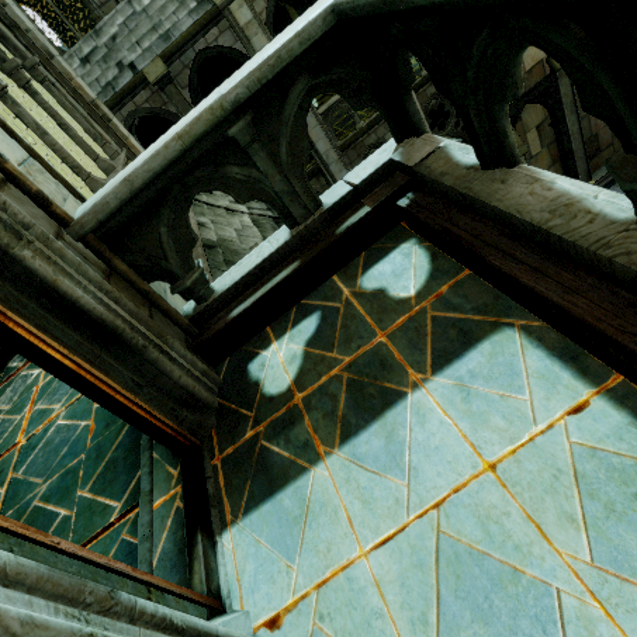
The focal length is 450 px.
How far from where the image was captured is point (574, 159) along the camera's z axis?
1985 centimetres

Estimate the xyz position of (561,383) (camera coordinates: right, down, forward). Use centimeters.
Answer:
(97, 26, 175)

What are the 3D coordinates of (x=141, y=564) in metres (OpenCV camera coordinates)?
(-0.97, 1.35, 2.36)

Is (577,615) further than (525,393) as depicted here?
No

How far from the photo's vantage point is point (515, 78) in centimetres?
193

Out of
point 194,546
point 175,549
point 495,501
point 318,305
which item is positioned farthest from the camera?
point 318,305

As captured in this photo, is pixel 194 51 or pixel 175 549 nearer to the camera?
pixel 175 549

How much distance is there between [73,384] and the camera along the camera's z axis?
7.54 ft

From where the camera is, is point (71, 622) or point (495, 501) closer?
point (71, 622)

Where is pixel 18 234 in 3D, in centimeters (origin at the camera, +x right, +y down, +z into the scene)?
(-147, -40, 228)

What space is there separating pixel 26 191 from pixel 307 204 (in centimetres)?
167

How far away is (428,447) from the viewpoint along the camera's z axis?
6.19ft

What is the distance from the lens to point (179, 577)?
2.16m

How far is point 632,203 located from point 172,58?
52.3 feet

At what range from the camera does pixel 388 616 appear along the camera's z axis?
4.95 feet

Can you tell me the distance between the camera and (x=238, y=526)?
7.12 feet

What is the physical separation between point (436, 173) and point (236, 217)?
484cm

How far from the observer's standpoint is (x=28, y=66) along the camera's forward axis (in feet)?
17.6

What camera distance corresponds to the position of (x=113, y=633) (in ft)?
3.83

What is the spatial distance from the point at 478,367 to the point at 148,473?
7.21 feet

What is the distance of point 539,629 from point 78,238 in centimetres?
295

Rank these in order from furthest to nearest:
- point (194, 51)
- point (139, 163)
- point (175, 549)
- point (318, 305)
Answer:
point (194, 51) > point (318, 305) > point (139, 163) > point (175, 549)

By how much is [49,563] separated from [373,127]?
17612 millimetres
